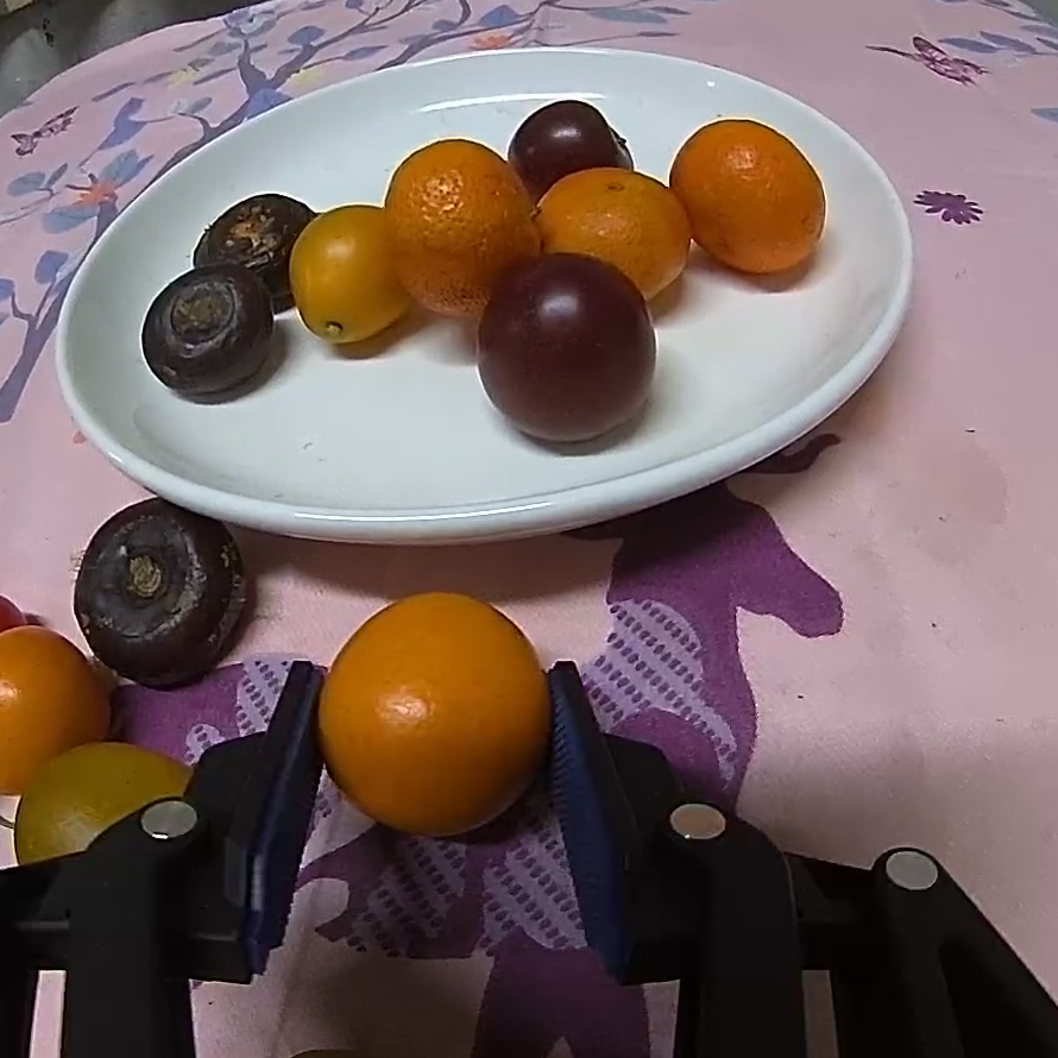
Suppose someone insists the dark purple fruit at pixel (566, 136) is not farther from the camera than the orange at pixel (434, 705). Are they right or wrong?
Wrong

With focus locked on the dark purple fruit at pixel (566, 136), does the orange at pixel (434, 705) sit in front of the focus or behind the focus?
In front of the focus

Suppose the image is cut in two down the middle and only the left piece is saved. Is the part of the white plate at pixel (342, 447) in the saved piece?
Yes

